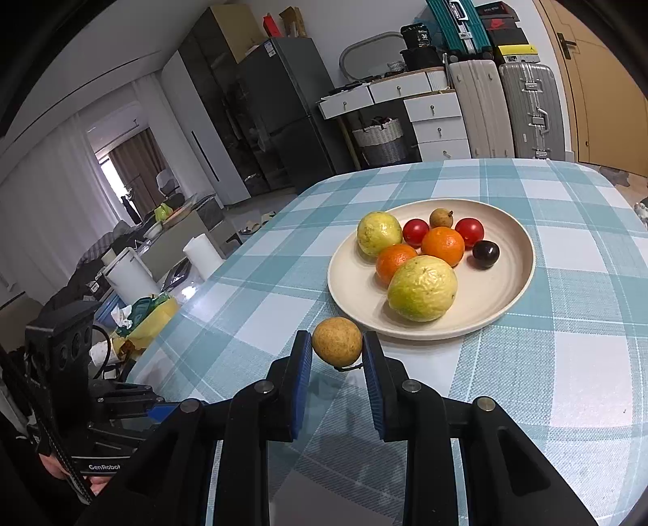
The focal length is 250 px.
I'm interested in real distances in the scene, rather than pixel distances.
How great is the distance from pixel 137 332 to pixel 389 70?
2403mm

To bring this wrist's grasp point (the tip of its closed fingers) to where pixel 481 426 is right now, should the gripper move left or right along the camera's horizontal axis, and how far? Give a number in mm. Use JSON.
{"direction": "right", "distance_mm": 43}

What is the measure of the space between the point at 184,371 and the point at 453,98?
1921 millimetres

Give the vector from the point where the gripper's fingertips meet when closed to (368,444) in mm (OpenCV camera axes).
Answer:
(22, 80, 18)

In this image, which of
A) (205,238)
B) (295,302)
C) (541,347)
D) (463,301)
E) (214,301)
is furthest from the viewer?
(205,238)

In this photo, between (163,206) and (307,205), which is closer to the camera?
(307,205)

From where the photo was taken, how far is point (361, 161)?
2067mm

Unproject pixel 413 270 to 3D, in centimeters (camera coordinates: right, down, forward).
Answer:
(6.0, -0.7, 18.7)

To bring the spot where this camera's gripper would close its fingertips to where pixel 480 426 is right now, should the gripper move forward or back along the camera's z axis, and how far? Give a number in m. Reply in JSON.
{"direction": "back", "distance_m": 0.073}

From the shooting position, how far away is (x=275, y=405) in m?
0.072

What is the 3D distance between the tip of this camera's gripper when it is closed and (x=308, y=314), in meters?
0.148

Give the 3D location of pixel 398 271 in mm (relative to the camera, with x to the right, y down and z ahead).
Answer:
(52, -7, 200)

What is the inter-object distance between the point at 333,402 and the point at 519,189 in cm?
43.6

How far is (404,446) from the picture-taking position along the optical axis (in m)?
0.137

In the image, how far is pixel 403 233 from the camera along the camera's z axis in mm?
288

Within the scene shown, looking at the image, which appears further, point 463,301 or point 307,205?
point 307,205

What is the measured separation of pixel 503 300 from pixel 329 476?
0.667ft

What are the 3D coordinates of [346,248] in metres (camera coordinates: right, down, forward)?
(0.013, -0.039, 0.309)

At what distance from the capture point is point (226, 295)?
36.7cm

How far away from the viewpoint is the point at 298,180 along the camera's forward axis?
246.1 centimetres

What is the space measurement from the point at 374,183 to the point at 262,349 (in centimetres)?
43.5

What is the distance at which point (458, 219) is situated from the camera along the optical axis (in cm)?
29.7

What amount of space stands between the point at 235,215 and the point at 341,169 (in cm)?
156.4

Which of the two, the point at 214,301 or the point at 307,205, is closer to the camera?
the point at 214,301

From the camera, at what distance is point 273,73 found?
1.606 meters

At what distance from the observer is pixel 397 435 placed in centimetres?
6.5

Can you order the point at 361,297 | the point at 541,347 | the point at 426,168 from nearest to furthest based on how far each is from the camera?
the point at 541,347
the point at 361,297
the point at 426,168
